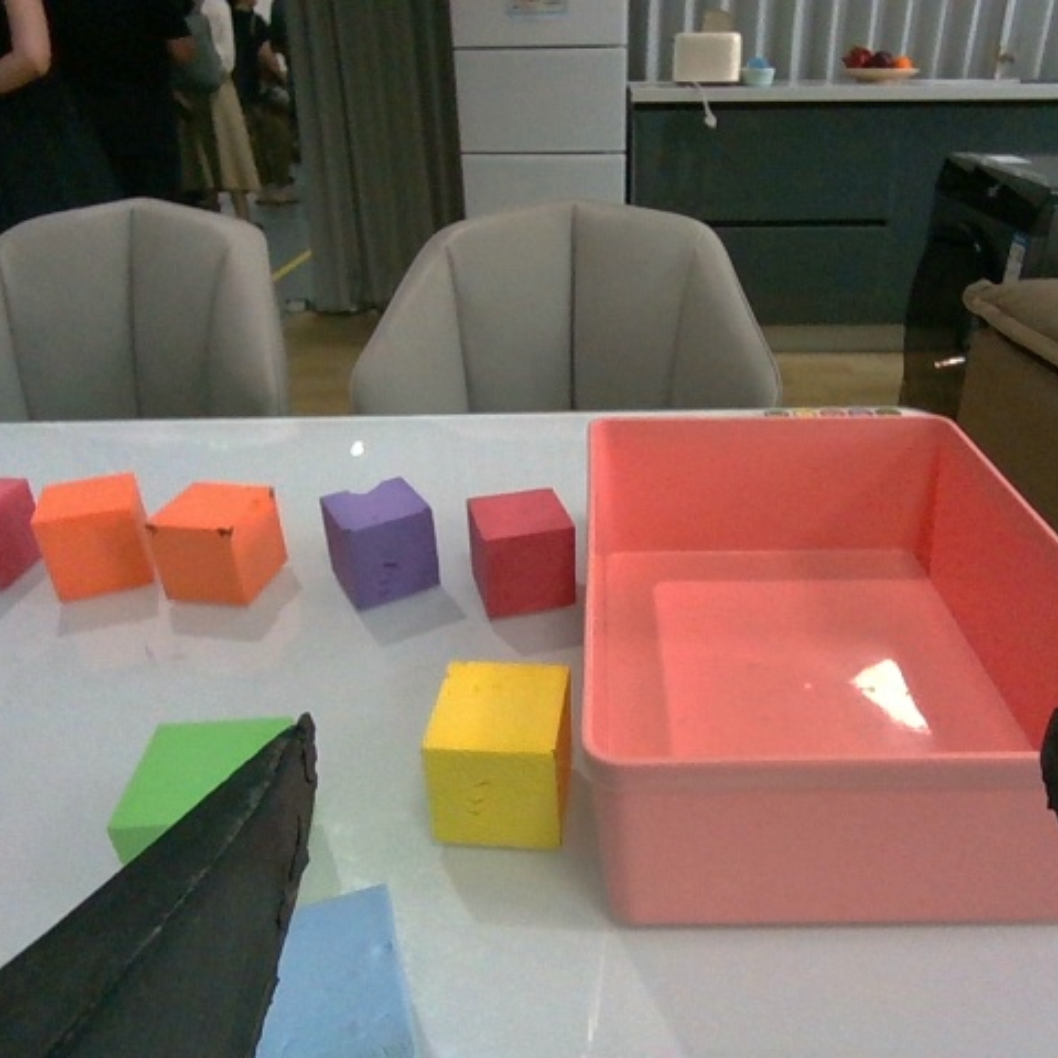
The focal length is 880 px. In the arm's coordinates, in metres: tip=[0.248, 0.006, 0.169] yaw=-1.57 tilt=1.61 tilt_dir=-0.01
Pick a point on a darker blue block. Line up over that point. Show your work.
Darker blue block: pixel (340, 979)
Going straight down, the gripper lands: below the image
Offset right in the image ≈ -0.090 m
Offset up in the image ≈ 0.110 m
Image right, in the arm's axes = (cos(yaw), sin(yaw)) = (cos(-1.57), sin(-1.57)) = (0.001, -1.000)
Image up, in the arm's axes = (-sin(yaw), cos(yaw)) = (1.000, 0.001)
Move = offset right × image right + offset up × image up = -0.090 × (0.001, -1.000) + 0.110 × (1.000, 0.001) = (0.110, 0.090) m
New position = tip + move = (0.248, 0.006) + (0.110, 0.090) = (0.358, 0.096) m
Distance to move = √(0.110² + 0.090²) = 0.142 m
Lined up before the move (within 0.02 m)? 0.142 ≥ 0.02, so no
